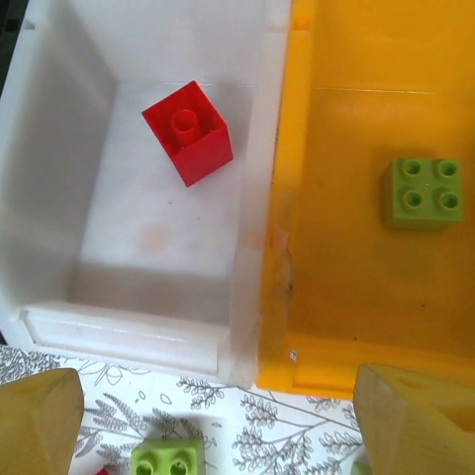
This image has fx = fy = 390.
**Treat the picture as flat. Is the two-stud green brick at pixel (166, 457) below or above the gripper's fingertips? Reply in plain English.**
The two-stud green brick at pixel (166, 457) appears below the gripper's fingertips in the picture.

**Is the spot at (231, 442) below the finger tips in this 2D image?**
Yes.

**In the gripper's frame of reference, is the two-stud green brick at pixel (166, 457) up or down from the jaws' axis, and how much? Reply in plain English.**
For the arm to point straight at the two-stud green brick at pixel (166, 457), its up/down shift in the gripper frame is 4 in down.

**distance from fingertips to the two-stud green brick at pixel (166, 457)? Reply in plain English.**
The separation between the fingertips and the two-stud green brick at pixel (166, 457) measures 4 in.

